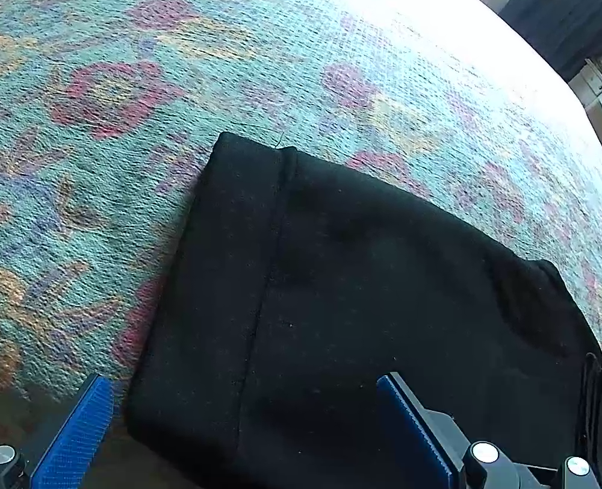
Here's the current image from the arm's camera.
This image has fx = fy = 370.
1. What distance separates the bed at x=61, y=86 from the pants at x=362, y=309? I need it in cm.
22.6 centimetres
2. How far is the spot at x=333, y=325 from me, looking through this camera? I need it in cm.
16.6 centimetres
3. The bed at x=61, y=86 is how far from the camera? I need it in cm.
18.6 centimetres
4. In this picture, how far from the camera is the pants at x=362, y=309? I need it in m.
0.176 metres
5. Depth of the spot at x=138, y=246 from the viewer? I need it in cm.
16.1 centimetres
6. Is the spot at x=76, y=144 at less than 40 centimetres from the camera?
yes
